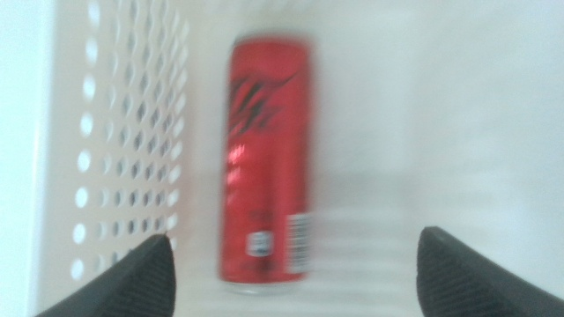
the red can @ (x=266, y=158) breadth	1.7 inches.
